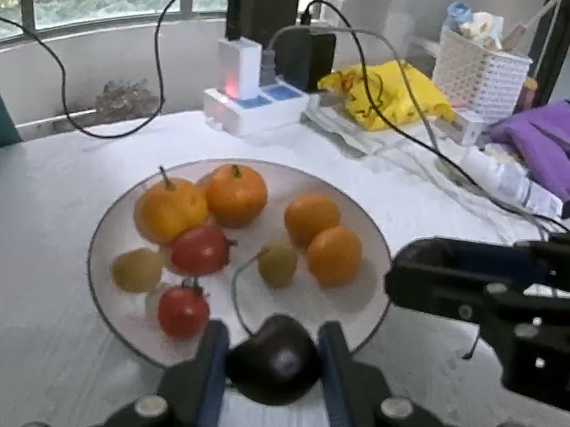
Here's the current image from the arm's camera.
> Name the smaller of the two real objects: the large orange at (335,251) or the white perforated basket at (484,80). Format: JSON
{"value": "large orange"}
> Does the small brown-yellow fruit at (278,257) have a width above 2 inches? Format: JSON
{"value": false}
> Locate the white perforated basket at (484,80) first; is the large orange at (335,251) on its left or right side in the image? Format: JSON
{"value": "left"}
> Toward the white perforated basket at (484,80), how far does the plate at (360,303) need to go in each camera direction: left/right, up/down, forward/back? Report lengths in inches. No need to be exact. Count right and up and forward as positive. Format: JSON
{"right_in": 8, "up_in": 9, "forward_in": 7}
